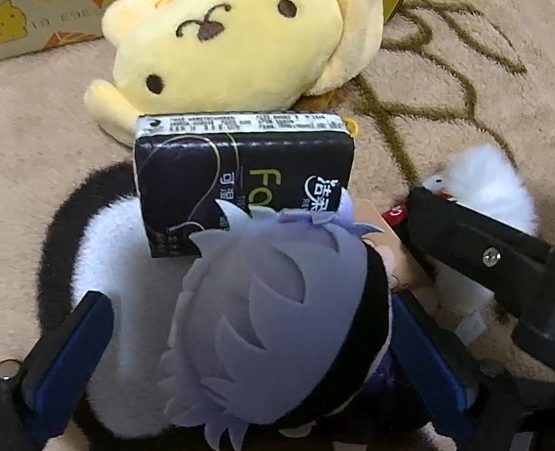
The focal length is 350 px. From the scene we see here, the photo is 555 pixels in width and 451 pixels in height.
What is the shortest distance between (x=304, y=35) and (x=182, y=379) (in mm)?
108

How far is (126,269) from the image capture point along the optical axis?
4.77 inches

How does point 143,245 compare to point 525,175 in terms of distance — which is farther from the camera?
point 525,175

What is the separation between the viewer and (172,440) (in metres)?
0.112

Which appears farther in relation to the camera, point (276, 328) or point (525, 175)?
point (525, 175)

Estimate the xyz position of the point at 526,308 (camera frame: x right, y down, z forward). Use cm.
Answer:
(6.6, 2.3, 7.4)

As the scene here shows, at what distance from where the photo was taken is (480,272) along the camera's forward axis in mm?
89

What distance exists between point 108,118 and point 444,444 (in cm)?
19.9

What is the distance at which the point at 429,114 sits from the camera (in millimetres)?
155

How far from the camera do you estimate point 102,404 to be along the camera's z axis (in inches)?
4.30

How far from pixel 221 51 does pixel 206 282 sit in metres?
0.066

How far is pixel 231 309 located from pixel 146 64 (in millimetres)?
76

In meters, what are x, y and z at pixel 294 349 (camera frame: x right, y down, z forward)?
(0.005, 0.030, 0.082)

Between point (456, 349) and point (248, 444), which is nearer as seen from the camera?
point (456, 349)

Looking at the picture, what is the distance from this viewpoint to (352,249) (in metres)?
0.094

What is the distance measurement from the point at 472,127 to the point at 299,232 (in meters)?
0.126

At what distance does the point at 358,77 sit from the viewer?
0.495 ft

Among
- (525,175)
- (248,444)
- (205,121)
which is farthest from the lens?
(525,175)

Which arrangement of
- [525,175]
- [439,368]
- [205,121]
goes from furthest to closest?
[525,175], [205,121], [439,368]

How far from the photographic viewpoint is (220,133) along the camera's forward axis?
0.306 feet

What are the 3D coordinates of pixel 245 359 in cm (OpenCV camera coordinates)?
(-0.7, 3.3, 8.3)

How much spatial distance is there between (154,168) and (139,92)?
2.9 cm

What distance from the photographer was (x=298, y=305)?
8.3cm
